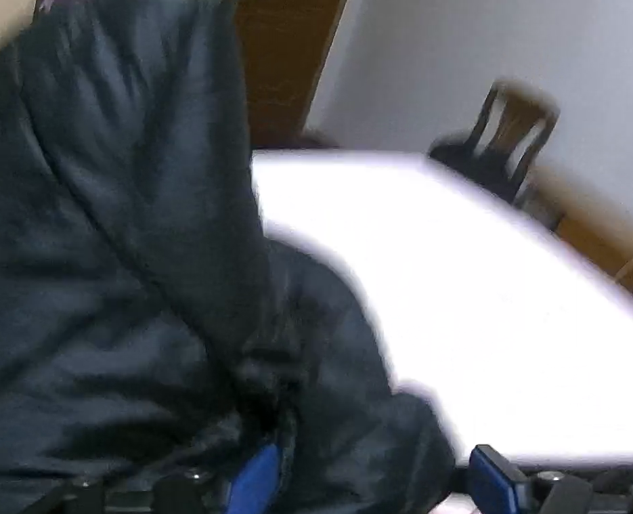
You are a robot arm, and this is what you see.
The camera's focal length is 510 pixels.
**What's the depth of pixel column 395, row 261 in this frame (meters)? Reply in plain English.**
I'd estimate 0.632 metres.

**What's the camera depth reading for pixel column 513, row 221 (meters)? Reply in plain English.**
Its depth is about 0.908 metres.

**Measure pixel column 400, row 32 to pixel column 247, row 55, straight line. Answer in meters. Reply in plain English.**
Roughly 0.927 metres.

